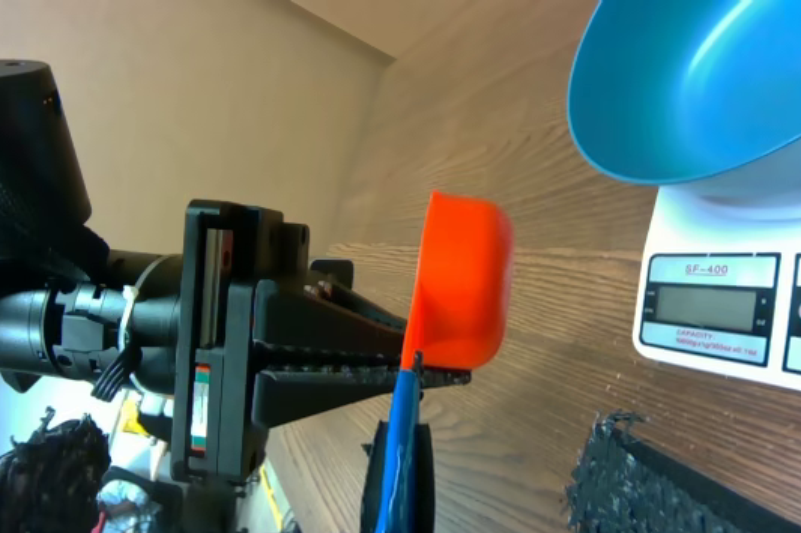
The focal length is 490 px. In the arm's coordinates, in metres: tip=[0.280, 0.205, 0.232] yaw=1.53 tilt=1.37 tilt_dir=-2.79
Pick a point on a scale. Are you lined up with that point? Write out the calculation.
Scale: at (734, 302)
Where the gripper would land if lowered straight down: (374, 452)
Gap right in the image ≈ 0.002 m
Gap up in the image ≈ 0.115 m
Image right, in the arm's axes = (cos(yaw), sin(yaw)) = (cos(1.53), sin(1.53)) = (0.041, 0.999)
Image up, in the arm's axes = (-sin(yaw), cos(yaw)) = (-0.999, 0.041)
Move = gap right × image right + gap up × image up = 0.002 × (0.041, 0.999) + 0.115 × (-0.999, 0.041) = (-0.115, 0.007) m
New position = tip + move = (0.280, 0.205) + (-0.115, 0.007) = (0.165, 0.212) m
Distance to move = √((-0.115)² + 0.007²) = 0.115 m
Lined up (within 0.02 m)? 0.115 ≥ 0.02, so no
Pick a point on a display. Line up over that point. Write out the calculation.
Display: at (701, 307)
Where the gripper would land if lowered straight down: (374, 452)
Gap right in the image ≈ -0.013 m (as if seen from straight overhead; perspective puts the point's pixel right of the landing spot)
Gap up in the image ≈ 0.122 m
Image right, in the arm's axes = (cos(yaw), sin(yaw)) = (cos(1.53), sin(1.53)) = (0.041, 0.999)
Image up, in the arm's axes = (-sin(yaw), cos(yaw)) = (-0.999, 0.041)
Move = gap right × image right + gap up × image up = -0.013 × (0.041, 0.999) + 0.122 × (-0.999, 0.041) = (-0.122, -0.008) m
New position = tip + move = (0.280, 0.205) + (-0.122, -0.008) = (0.158, 0.197) m
Distance to move = √((-0.122)² + (-0.008)²) = 0.122 m
Lined up before moving (within 0.02 m)? 0.122 ≥ 0.02, so no
